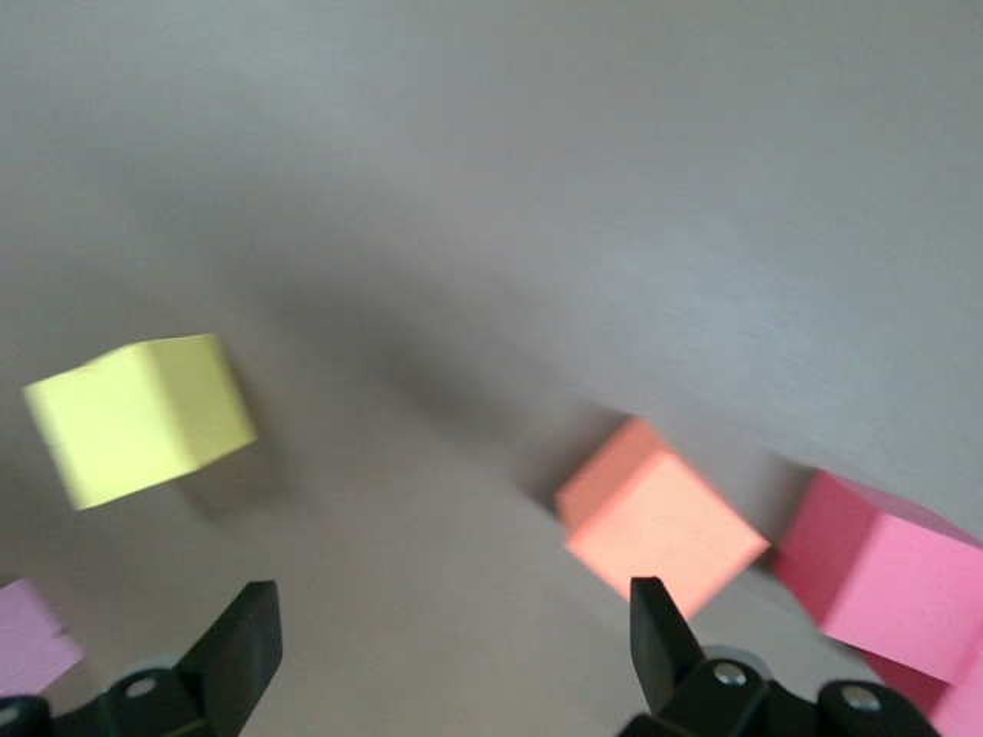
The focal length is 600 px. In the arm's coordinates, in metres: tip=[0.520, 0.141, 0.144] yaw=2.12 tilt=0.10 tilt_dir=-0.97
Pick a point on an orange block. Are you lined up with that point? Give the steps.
Orange block: pixel (639, 515)
Spot straight below the gripper: (499, 451)
Offset right in the picture ≈ 0.062 m
Offset up in the picture ≈ -0.010 m
Picture right, in the arm's axes = (cos(yaw), sin(yaw)) = (cos(2.12), sin(2.12)) = (-0.522, 0.853)
Picture up, in the arm's axes = (-sin(yaw), cos(yaw)) = (-0.853, -0.522)
Move = offset right × picture right + offset up × picture up = 0.062 × (-0.522, 0.853) + (-0.010) × (-0.853, -0.522) = (-0.024, 0.058) m
Target = tip + move = (0.520, 0.141) + (-0.024, 0.058) = (0.496, 0.199) m
Length of the move = √((-0.024)² + 0.058²) = 0.063 m
Lined up (within 0.02 m)? 0.063 ≥ 0.02, so no
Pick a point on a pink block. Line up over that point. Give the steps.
Pink block: pixel (885, 575)
Spot straight below the gripper: (499, 451)
Offset right in the picture ≈ 0.163 m
Offset up in the picture ≈ -0.035 m
Picture right, in the arm's axes = (cos(yaw), sin(yaw)) = (cos(2.12), sin(2.12)) = (-0.522, 0.853)
Picture up, in the arm's axes = (-sin(yaw), cos(yaw)) = (-0.853, -0.522)
Move = offset right × picture right + offset up × picture up = 0.163 × (-0.522, 0.853) + (-0.035) × (-0.853, -0.522) = (-0.055, 0.157) m
Target = tip + move = (0.520, 0.141) + (-0.055, 0.157) = (0.465, 0.298) m
Length of the move = √((-0.055)² + 0.157²) = 0.166 m
Lined up to begin with (within 0.02 m)? 0.166 ≥ 0.02, so no
